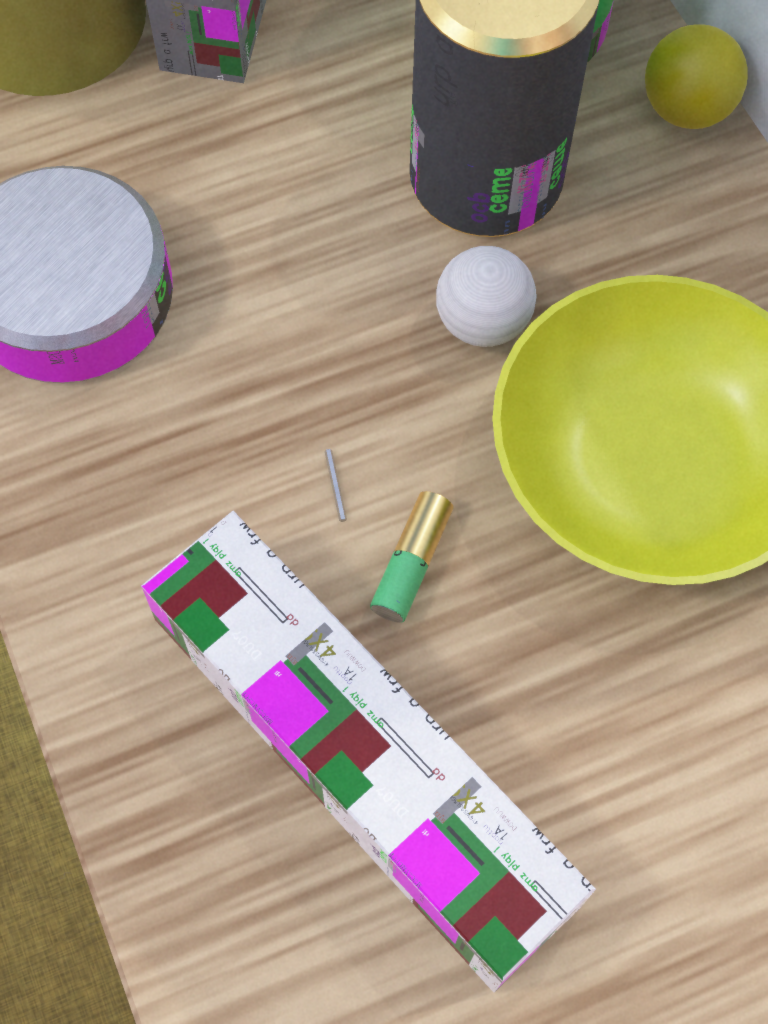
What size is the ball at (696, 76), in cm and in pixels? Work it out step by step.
True size: about 4.2 cm
Edge pixels: (696, 25), (696, 128)
Size in pixels = 128 - 25 = 103 px
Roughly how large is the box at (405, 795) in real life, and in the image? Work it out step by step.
True size: about 18.3 cm
Edge pixels: (177, 556), (545, 941)
Size in pixels = sqrt((545 - 177)^2 + (941 - 556)^2) = 533 px
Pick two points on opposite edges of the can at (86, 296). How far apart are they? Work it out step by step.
True size: about 8.5 cm
Edge pixels: (86, 168), (86, 379)
Size in pixels = 379 - 168 = 211 px
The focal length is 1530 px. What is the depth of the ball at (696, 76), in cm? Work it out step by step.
Depth = focal length * true size / size in pixels = 1530 * 4.2 / 103 = 62.4 cm
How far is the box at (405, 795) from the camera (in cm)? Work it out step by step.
Depth = focal length * true size / size in pixels = 1530 * 18.3 / 533 = 52.5 cm
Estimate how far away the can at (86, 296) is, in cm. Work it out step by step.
Depth = focal length * true size / size in pixels = 1530 * 8.5 / 211 = 61.6 cm
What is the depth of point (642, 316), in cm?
60.7
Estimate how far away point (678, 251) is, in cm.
64.1
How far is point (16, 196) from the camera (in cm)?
60.8
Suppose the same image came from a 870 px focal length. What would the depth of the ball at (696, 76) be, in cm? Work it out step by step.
Depth = focal length * true size / size in pixels = 870 * 4.2 / 103 = 35.5 cm
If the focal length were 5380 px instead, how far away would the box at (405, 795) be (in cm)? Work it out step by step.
Depth = focal length * true size / size in pixels = 5380 * 18.3 / 533 = 184.7 cm
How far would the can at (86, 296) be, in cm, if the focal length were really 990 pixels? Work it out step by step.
Depth = focal length * true size / size in pixels = 990 * 8.5 / 211 = 39.9 cm
